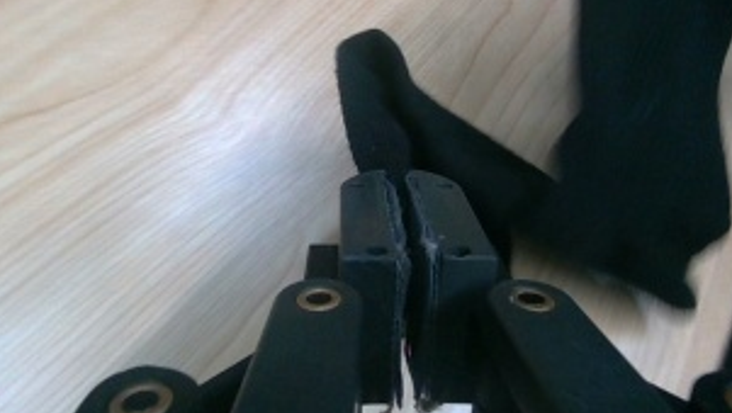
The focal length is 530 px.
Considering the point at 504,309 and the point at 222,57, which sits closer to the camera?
the point at 504,309

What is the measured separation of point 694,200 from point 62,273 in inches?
7.44

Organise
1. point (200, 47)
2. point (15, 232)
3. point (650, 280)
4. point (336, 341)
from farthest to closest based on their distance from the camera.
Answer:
point (200, 47), point (650, 280), point (15, 232), point (336, 341)

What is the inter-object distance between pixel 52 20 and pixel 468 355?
0.596 feet

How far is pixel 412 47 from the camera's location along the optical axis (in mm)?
212

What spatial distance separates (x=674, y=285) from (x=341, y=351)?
151 mm

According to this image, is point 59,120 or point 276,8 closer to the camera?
point 59,120

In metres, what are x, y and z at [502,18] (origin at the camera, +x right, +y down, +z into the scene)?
(0.060, -0.083, 0.233)

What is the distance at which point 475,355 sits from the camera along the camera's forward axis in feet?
0.260

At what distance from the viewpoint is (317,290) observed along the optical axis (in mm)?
75

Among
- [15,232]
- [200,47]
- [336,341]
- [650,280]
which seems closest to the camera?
[336,341]

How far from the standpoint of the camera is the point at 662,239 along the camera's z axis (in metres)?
0.159

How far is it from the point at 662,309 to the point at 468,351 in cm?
12.9

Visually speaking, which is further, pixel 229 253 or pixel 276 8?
pixel 276 8

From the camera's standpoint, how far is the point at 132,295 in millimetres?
141

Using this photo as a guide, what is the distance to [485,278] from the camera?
8.0cm

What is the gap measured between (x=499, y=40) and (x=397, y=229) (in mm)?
162

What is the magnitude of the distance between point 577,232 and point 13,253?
0.501 feet

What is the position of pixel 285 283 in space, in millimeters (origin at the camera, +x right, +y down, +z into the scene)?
(-23, 22, 153)

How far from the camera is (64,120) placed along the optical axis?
162mm

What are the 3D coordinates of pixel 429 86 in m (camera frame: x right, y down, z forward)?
(0.024, -0.046, 0.204)

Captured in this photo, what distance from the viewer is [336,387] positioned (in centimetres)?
5.8

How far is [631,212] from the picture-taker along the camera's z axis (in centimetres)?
15.1
